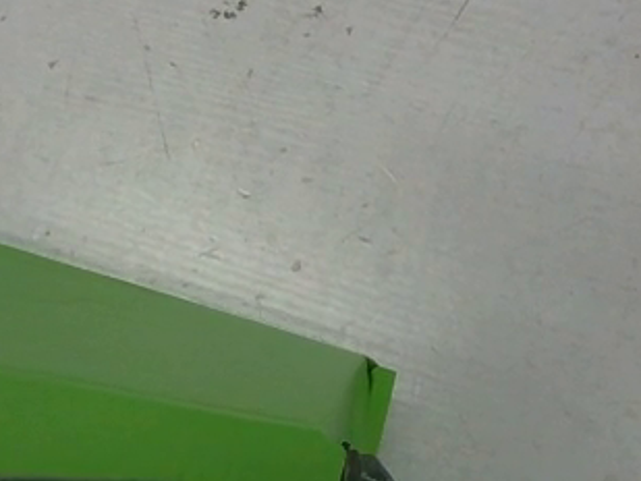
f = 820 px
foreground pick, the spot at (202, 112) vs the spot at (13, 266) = the spot at (13, 266)
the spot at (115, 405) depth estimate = 113 millimetres
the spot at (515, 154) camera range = 229 millimetres
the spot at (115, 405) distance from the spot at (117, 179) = 126 millimetres
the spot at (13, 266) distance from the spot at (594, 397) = 150 millimetres
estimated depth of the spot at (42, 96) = 235 millimetres
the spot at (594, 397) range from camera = 212 millimetres
